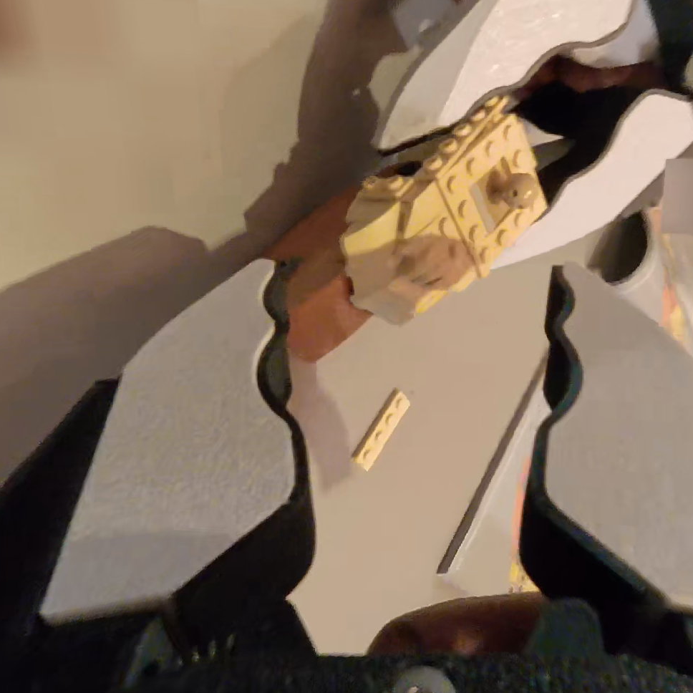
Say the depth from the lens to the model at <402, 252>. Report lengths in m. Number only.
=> 0.148
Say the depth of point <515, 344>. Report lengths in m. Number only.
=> 0.283
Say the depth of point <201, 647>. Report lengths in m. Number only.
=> 0.071
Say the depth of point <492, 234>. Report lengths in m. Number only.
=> 0.158
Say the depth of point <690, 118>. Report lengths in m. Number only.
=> 0.173
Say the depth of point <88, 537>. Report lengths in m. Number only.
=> 0.073
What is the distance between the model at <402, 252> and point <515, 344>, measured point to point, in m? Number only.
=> 0.155
